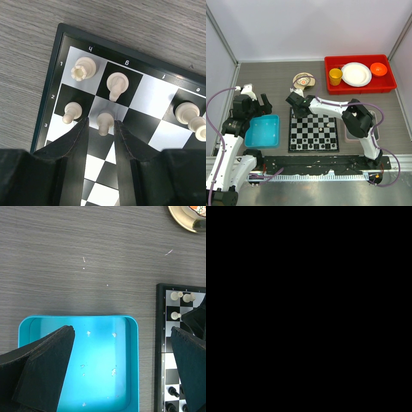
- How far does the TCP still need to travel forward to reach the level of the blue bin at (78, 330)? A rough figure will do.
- 9 centimetres
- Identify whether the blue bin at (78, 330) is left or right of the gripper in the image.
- left
